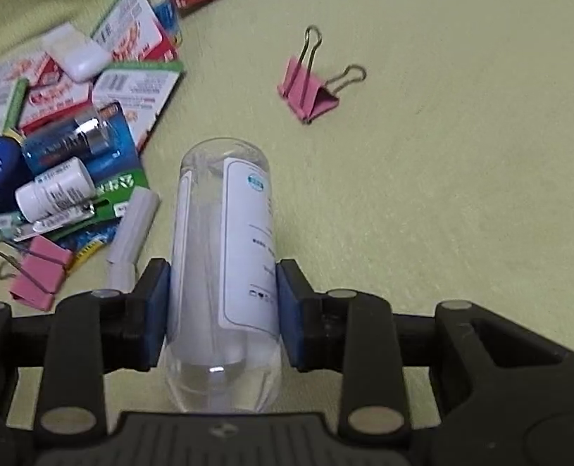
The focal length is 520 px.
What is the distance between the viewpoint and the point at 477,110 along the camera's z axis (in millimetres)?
275

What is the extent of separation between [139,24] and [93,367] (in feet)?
1.255

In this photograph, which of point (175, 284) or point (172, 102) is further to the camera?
point (172, 102)

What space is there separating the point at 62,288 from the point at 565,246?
0.257m

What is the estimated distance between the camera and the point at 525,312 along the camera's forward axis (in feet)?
0.667

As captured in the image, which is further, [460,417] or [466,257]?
[466,257]

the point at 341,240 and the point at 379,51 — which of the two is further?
the point at 379,51

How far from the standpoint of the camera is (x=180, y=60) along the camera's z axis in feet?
1.264

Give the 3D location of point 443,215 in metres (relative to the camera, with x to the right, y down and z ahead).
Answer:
(0.072, -0.006, 0.241)

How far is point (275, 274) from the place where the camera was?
135mm

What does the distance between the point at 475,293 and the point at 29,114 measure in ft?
1.158

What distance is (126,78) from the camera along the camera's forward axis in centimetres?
37.5

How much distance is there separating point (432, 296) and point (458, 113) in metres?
0.112

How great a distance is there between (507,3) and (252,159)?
27.7 cm

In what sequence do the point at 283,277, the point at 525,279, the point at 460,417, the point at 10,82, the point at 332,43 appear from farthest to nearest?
the point at 10,82 → the point at 332,43 → the point at 525,279 → the point at 283,277 → the point at 460,417

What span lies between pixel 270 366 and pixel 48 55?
1.364 ft

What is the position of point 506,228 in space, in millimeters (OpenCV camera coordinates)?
(99, 1, 228)

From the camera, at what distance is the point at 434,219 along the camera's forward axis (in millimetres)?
241

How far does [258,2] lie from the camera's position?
40.4 cm

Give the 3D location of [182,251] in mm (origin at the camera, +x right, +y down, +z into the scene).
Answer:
(-26, 5, 134)

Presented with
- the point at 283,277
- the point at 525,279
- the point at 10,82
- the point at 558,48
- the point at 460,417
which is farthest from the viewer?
the point at 10,82

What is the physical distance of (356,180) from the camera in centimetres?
26.7

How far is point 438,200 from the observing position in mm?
247
